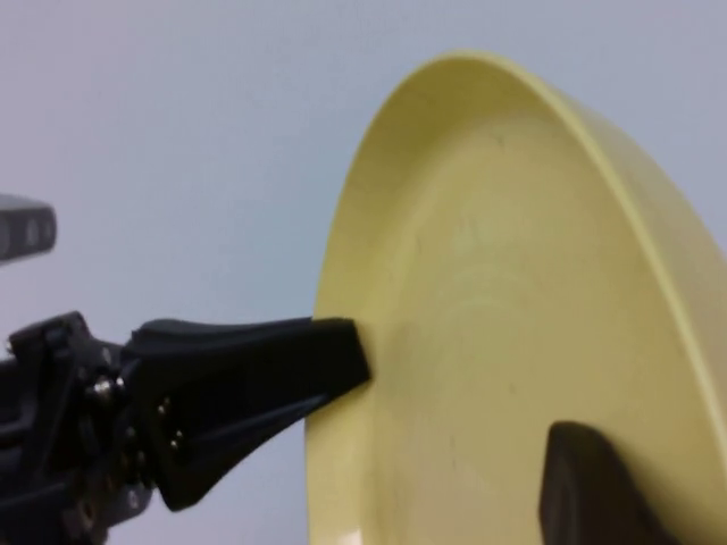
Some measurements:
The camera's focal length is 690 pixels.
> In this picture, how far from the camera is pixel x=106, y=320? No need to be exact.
56 cm
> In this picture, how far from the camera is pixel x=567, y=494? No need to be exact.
10 cm
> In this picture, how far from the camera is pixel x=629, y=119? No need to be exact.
41 cm
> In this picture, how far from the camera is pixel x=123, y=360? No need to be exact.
19 cm
